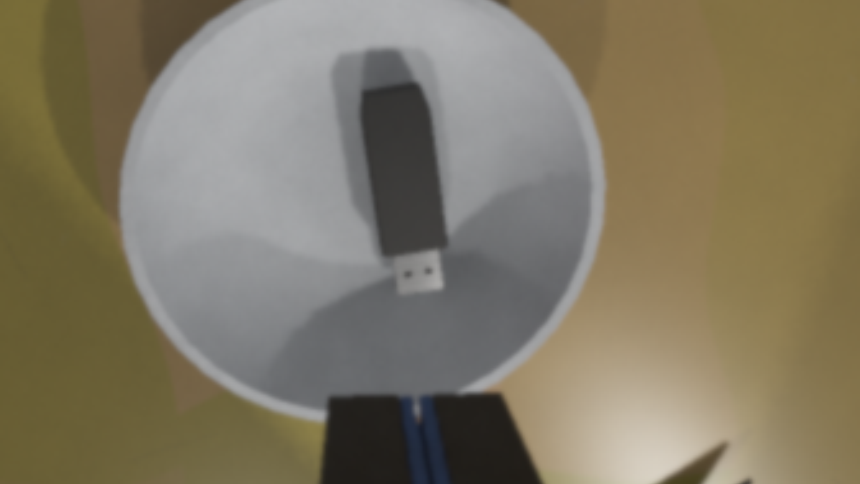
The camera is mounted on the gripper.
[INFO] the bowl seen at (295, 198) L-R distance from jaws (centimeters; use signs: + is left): 2.0
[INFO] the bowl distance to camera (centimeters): 21.3
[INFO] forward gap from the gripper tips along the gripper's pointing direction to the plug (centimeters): 9.7
